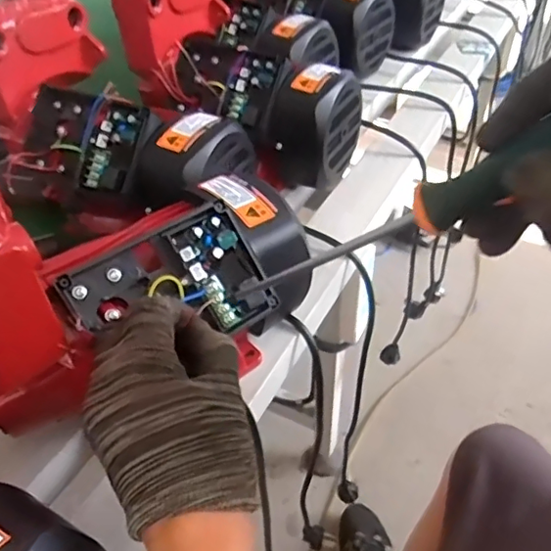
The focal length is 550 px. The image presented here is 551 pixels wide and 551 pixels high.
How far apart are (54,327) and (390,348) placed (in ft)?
2.417

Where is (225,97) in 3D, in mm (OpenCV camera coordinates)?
(-51, -182, 581)

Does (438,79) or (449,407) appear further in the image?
(449,407)

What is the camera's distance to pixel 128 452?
0.875ft

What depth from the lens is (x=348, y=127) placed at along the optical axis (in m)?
0.604

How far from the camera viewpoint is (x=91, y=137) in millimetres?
503

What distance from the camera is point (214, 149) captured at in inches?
19.73

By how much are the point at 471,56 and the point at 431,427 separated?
0.783 m

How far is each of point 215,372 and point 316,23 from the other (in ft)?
1.751

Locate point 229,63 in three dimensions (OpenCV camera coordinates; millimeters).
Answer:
(-48, -226, 606)

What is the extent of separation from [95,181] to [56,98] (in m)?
0.100

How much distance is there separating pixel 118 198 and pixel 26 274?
221 mm

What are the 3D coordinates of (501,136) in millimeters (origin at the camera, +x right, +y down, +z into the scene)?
(89, -54, 216)

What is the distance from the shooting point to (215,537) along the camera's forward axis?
254 millimetres

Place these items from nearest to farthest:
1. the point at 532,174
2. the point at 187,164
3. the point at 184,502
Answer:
1. the point at 532,174
2. the point at 184,502
3. the point at 187,164

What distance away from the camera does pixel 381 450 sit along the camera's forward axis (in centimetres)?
121.4

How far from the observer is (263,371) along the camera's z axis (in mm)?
473

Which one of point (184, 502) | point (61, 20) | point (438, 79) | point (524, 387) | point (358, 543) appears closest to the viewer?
point (184, 502)

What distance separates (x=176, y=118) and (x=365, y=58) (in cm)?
42.0

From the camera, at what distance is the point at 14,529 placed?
0.820ft

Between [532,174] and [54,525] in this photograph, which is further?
[54,525]

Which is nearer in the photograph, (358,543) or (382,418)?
(358,543)

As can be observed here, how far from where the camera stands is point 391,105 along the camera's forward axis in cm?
81.0
